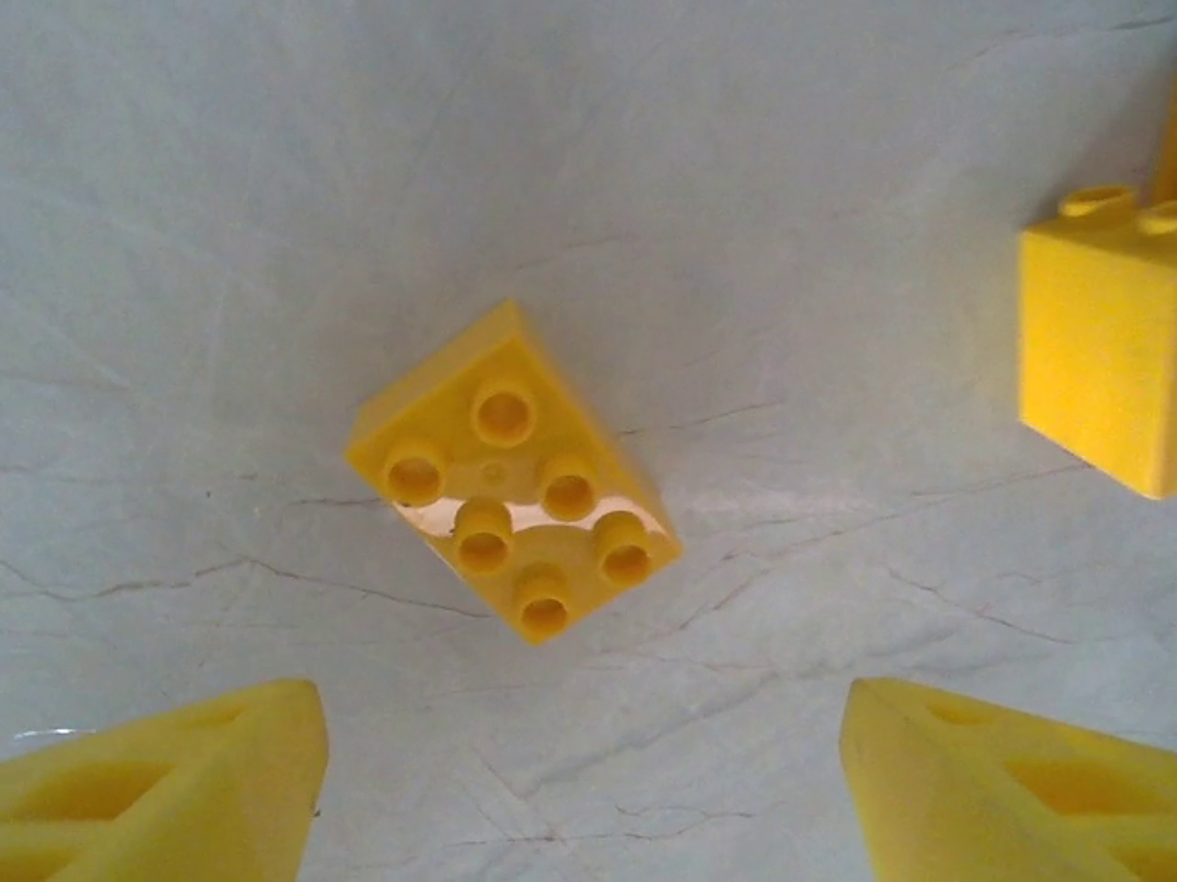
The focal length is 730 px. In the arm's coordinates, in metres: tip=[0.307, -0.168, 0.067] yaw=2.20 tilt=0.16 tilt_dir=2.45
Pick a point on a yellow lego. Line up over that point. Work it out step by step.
Yellow lego: at (480, 445)
Going straight down, the gripper lands at: (556, 594)
Offset right in the picture ≈ -0.011 m
Offset up in the picture ≈ 0.026 m
Picture right, in the arm's axes = (cos(yaw), sin(yaw)) = (cos(2.20), sin(2.20)) = (-0.589, 0.808)
Picture up, in the arm's axes = (-sin(yaw), cos(yaw)) = (-0.808, -0.589)
Move = offset right × picture right + offset up × picture up = -0.011 × (-0.589, 0.808) + 0.026 × (-0.808, -0.589) = (-0.015, -0.024) m
Target = tip + move = (0.307, -0.168) + (-0.015, -0.024) = (0.292, -0.192) m
Distance to move = √((-0.015)² + (-0.024)²) = 0.028 m
Lined up before moving (within 0.02 m)? 0.028 ≥ 0.02, so no
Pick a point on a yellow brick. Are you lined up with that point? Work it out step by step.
Yellow brick: at (1100, 261)
Going straight down, the gripper lands at: (556, 594)
Offset right in the picture ≈ 0.083 m
Offset up in the picture ≈ 0.051 m
Picture right, in the arm's axes = (cos(yaw), sin(yaw)) = (cos(2.20), sin(2.20)) = (-0.589, 0.808)
Picture up, in the arm's axes = (-sin(yaw), cos(yaw)) = (-0.808, -0.589)
Move = offset right × picture right + offset up × picture up = 0.083 × (-0.589, 0.808) + 0.051 × (-0.808, -0.589) = (-0.090, 0.037) m
Target = tip + move = (0.307, -0.168) + (-0.090, 0.037) = (0.217, -0.131) m
Distance to move = √((-0.090)² + 0.037²) = 0.097 m
Lined up (within 0.02 m)? 0.097 ≥ 0.02, so no
